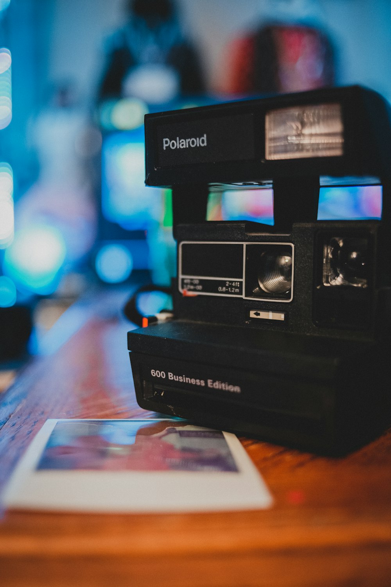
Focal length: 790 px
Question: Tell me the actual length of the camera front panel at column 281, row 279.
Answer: about 94 mm

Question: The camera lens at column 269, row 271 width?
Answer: about 29 mm

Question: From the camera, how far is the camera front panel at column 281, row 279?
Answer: about 388 mm

